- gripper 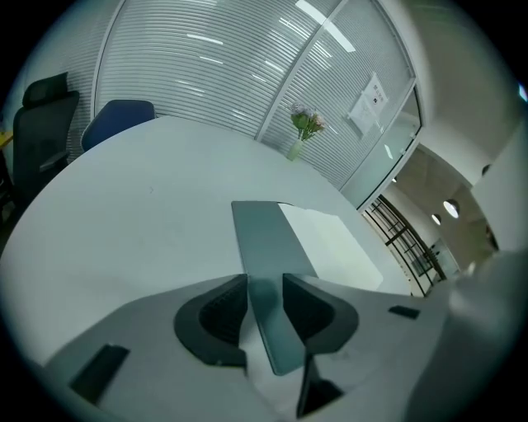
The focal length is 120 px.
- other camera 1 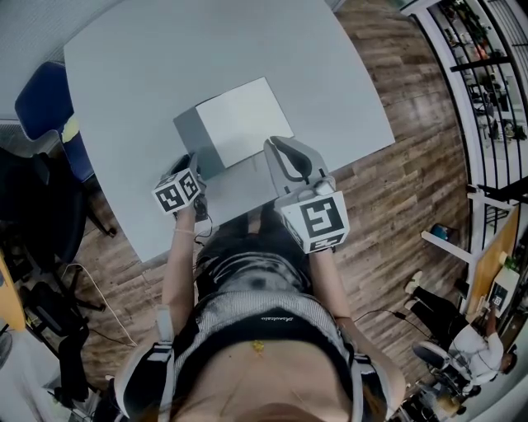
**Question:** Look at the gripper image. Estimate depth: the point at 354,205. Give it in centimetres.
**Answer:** The point at 354,205 sits about 181.8 centimeters away.

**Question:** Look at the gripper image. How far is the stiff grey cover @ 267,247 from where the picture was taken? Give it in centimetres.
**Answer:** The camera is 15.6 centimeters from the stiff grey cover @ 267,247.

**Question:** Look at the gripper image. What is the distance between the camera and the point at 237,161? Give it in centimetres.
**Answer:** Depth: 32.7 centimeters.

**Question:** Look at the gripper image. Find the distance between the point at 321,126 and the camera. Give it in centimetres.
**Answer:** Maybe 54.3 centimeters.

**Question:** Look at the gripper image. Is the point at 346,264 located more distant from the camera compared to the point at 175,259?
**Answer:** yes

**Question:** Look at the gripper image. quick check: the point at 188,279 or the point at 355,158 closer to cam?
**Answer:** The point at 188,279 sits closer.

